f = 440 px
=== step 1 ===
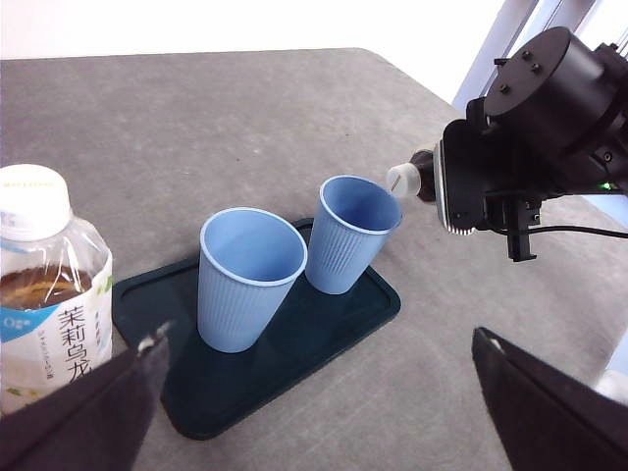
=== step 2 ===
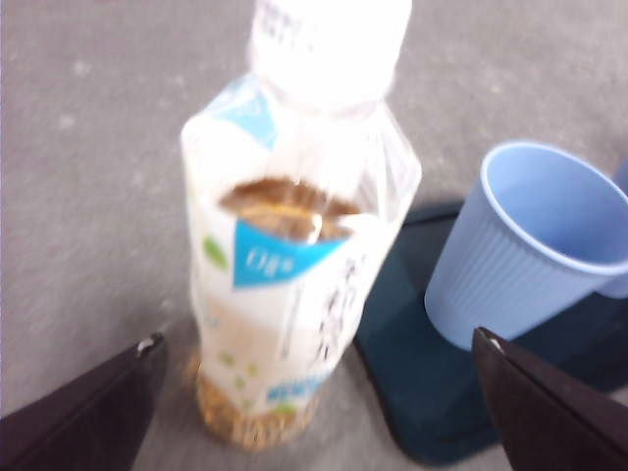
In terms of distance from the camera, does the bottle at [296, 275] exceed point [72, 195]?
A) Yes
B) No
B
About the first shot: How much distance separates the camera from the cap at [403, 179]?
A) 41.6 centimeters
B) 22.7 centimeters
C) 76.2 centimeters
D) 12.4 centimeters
A
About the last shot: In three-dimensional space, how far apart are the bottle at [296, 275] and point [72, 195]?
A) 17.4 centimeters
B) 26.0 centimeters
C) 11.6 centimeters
B
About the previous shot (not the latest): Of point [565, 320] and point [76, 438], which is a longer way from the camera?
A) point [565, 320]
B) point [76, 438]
A
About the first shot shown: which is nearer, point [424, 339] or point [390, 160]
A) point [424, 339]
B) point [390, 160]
A
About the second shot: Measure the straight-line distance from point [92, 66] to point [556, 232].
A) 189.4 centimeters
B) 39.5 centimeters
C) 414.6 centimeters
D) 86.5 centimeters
B
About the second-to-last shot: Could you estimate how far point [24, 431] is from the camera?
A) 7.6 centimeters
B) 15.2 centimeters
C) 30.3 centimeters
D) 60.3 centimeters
A
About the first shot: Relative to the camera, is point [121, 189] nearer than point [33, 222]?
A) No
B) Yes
A
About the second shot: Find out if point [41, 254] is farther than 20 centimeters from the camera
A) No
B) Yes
B
